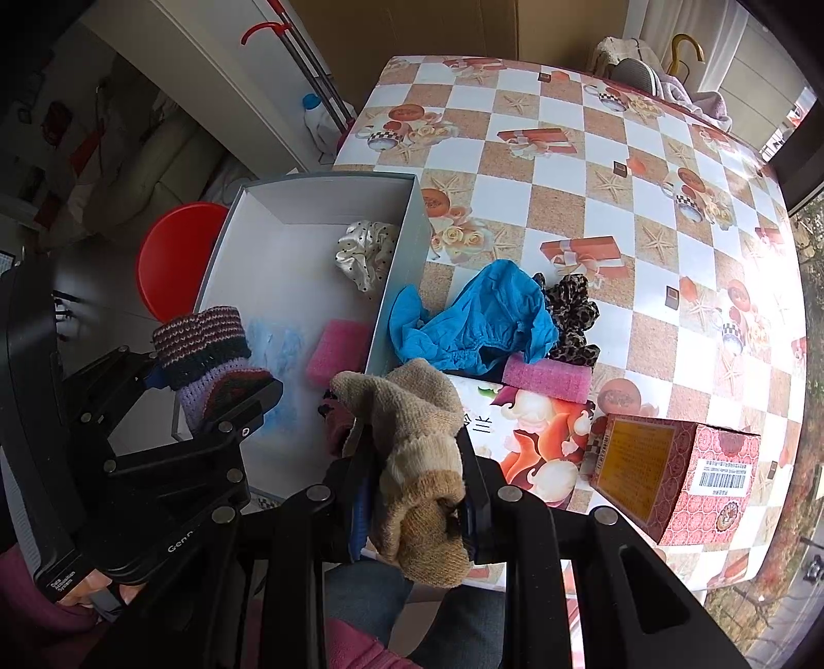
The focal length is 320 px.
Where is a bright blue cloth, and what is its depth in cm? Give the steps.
Position in the image: (499, 314)
Edge pixels: (393, 345), (544, 303)
Size in the image = sqrt((544 - 393)**2 + (345 - 303)**2) = 157 px
Actual size ~ 11.8 cm
Distance from the camera = focal length * actual size / size in the image = 320 * 11.8 / 157 = 24.1 cm
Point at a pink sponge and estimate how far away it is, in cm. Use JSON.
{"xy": [547, 377], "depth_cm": 22.5}
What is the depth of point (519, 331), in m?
0.238
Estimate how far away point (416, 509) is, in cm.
8.3
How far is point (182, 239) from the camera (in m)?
0.555
